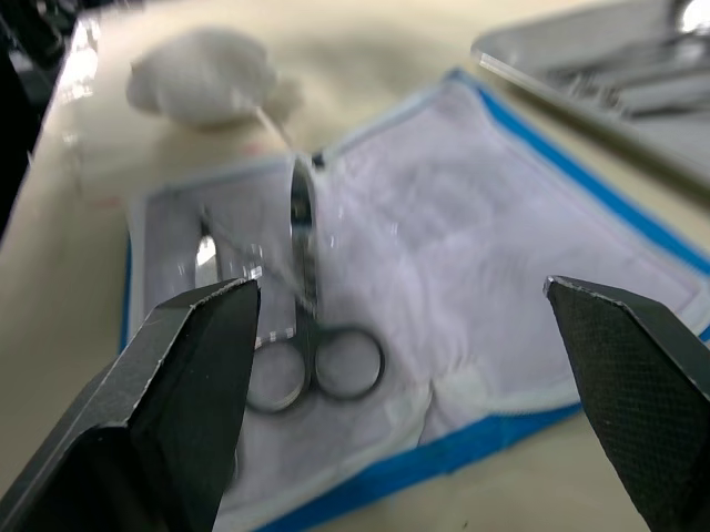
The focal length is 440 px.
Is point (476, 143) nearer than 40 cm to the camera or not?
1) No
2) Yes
2) Yes
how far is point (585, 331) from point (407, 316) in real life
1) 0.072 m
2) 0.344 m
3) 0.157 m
1) 0.072 m
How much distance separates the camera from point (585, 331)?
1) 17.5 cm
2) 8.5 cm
2) 8.5 cm
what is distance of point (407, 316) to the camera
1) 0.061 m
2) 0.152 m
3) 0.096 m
2) 0.152 m
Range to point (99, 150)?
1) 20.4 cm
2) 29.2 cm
2) 29.2 cm
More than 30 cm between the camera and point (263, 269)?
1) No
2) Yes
1) No
